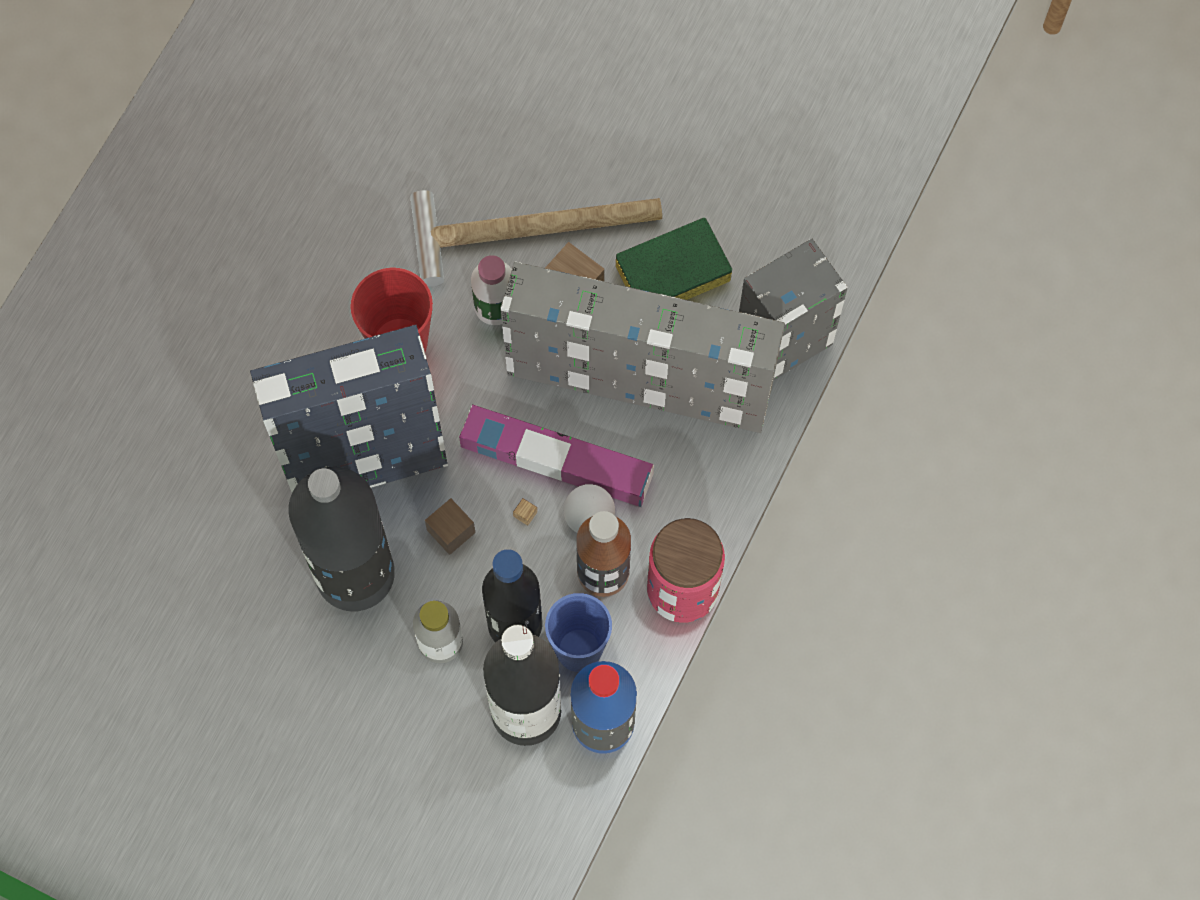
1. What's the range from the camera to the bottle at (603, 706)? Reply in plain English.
The bottle at (603, 706) is at a depth of 230 cm.
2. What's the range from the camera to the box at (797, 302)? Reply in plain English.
The box at (797, 302) is at a depth of 244 cm.
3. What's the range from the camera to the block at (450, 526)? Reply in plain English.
The block at (450, 526) is at a depth of 249 cm.
